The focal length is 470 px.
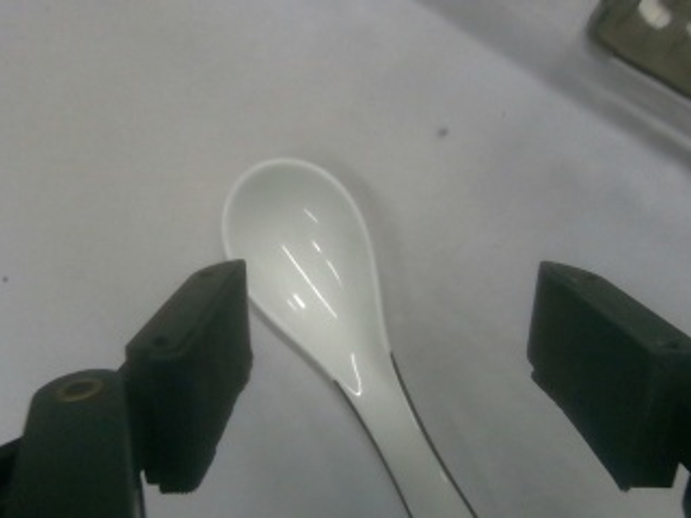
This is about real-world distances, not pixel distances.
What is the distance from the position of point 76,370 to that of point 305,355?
78 millimetres

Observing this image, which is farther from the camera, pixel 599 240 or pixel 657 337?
pixel 599 240

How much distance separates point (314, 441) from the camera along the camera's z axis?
0.475 feet

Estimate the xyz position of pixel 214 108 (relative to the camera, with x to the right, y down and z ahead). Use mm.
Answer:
(-49, -56, 175)

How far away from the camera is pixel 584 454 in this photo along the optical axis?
136mm

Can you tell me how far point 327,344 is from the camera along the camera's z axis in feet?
0.492

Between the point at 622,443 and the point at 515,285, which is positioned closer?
the point at 622,443

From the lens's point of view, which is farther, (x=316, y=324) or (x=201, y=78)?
(x=201, y=78)

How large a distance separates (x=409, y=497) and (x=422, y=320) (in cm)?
5.3

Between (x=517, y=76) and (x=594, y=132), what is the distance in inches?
1.30

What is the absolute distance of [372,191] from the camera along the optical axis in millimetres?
161

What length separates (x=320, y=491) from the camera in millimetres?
141

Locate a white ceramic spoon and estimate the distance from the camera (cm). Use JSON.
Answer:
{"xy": [316, 268], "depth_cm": 15.2}

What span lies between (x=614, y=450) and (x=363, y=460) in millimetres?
85

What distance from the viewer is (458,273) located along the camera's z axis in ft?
0.498

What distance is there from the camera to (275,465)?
144 millimetres

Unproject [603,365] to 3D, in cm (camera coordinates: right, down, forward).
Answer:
(4.1, 1.7, 7.4)

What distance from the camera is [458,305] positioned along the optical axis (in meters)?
0.149
